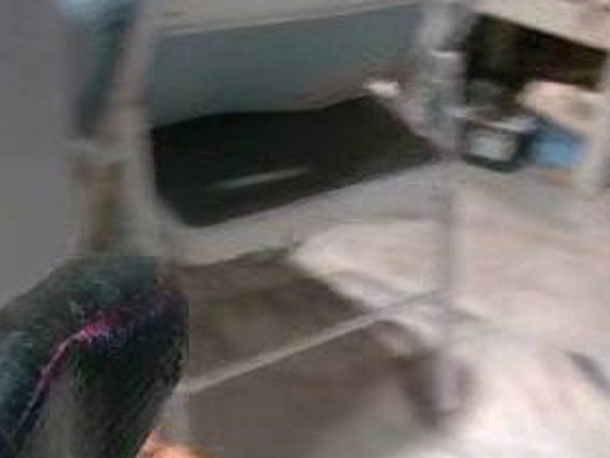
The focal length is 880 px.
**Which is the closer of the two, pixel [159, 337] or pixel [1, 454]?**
Pixel [1, 454], I think.

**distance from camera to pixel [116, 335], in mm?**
Approximately 82 mm.

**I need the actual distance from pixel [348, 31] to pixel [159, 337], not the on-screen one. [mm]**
Roughly 845 mm.

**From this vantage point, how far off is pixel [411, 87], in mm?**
That's 1098 mm.

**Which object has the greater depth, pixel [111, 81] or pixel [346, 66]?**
Pixel [346, 66] is the farther one.

